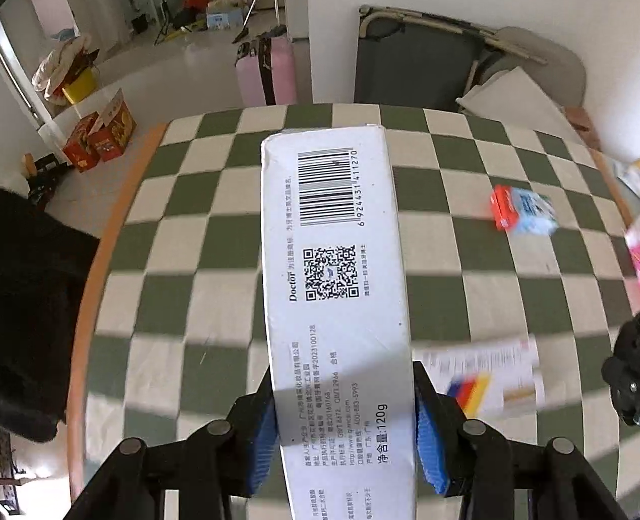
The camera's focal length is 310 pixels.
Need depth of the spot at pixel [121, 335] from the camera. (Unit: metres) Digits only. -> 0.32
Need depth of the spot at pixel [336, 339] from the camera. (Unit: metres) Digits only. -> 0.10
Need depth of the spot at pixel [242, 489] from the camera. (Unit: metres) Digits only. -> 0.06
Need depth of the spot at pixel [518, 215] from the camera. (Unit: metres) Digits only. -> 0.34
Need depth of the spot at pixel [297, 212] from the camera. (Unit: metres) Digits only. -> 0.11
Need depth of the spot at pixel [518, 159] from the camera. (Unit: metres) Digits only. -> 0.43
